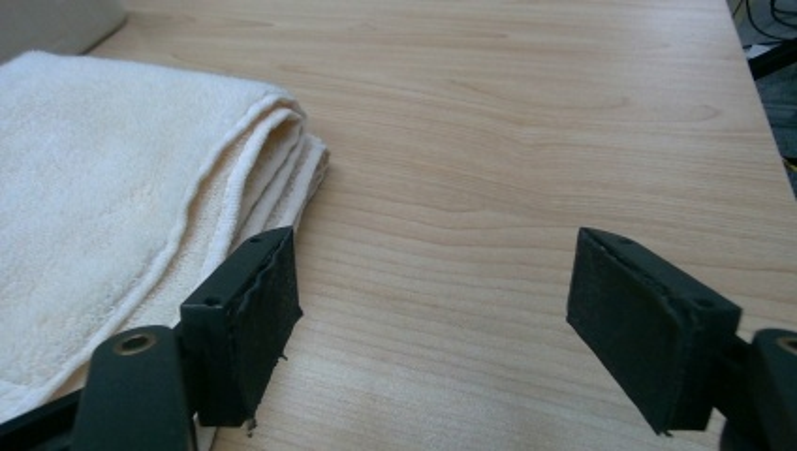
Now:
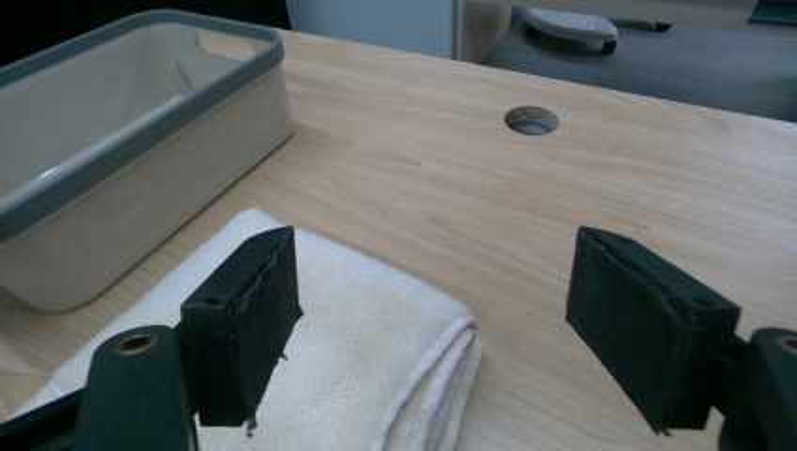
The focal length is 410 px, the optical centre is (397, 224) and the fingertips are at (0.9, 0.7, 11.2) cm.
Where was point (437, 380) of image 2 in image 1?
[245, 151]
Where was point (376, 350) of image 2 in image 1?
[178, 142]
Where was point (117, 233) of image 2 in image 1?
out of view
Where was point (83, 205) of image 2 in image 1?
out of view
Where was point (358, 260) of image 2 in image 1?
[157, 70]
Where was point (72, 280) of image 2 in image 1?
out of view
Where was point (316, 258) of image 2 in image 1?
[109, 74]
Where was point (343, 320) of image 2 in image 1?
[140, 125]
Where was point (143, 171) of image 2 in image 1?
out of view
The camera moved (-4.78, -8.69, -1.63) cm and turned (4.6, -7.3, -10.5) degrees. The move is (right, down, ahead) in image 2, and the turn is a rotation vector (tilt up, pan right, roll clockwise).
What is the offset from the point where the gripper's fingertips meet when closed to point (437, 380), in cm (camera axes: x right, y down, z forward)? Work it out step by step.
In image 1: (245, 151)
Lens distortion: small
With the camera's turn undone = (245, 151) rotated by (-4.6, 7.3, 10.5) degrees = (315, 166)
Parallax in y = 166 - 380 = -214 px
Pixels from centre = 166 - 224 = -58 px
Depth = (focal length × move down - pixels from centre × move ahead) / parallax = (410 × (-8.69) - (-58) × (-1.63)) / (-214) = (-3562.9 - 94.54) / (-214) = -3657.44 / (-214) = 17.1 cm
Right of the camera = (x - centre x) × depth / focal length = (437 - 397) × 17.1 / 410 = 1.7 cm
Down from the camera = (y - centre y) × depth / focal length = (380 - 224) × 17.1 / 410 = 6.5 cm
Offset = (right, down, depth) - fingertips = (1.7, 6.5, 17.1) - (0.9, 0.7, 11.2) = (0.8, 5.8, 5.9) cm
Would the fingertips close on that exact spot? no
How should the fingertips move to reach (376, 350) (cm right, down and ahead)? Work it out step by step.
In image 1: (178, 142)
Lens distortion: small
With the camera's turn undone = (178, 142) rotated by (-4.6, 7.3, 10.5) degrees = (258, 148)
Parallax in y = 148 - 350 = -202 px
Pixels from centre = 148 - 224 = -76 px
Depth = (focal length × move down - pixels from centre × move ahead) / parallax = (410 × (-8.69) - (-76) × (-1.63)) / (-202) = (-3562.9 - 123.88) / (-202) = -3686.78 / (-202) = 18.3 cm
Right of the camera = (x - centre x) × depth / focal length = (376 - 397) × 18.3 / 410 = -0.9 cm
Down from the camera = (y - centre y) × depth / focal length = (350 - 224) × 18.3 / 410 = 5.6 cm
Offset = (right, down, depth) - fingertips = (-0.9, 5.6, 18.3) - (0.9, 0.7, 11.2) = (-1.8, 4.9, 7.1) cm
Would the fingertips close on that exact spot? no
